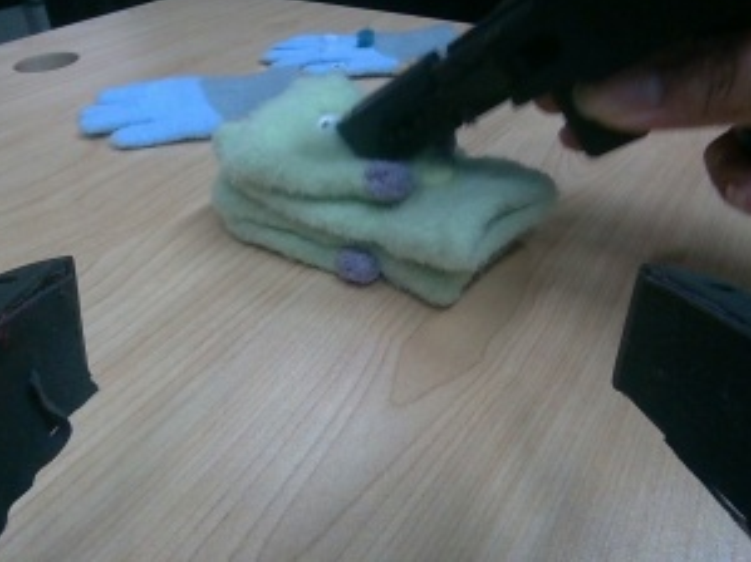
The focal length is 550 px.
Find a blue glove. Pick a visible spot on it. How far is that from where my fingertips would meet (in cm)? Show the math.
Where the fingertips would meet: at (348, 292), depth ≈ 11.2 cm
Blue glove: at (370, 53), depth ≈ 37.2 cm
Ahead = object depth - fingertip depth = 37.2 - 11.2 = 26.0 cm
Right of the fingertips ≈ 4.0 cm
Down from the fingertips ≈ -14.8 cm
Distance = sqrt(ahead^2 + right^2 + down^2) = sqrt(26.0^2 + 4.0^2 + (-14.8)^2) = 30.2 cm
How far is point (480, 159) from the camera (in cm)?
19.4
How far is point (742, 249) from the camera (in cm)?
20.4
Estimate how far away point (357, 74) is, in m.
0.357
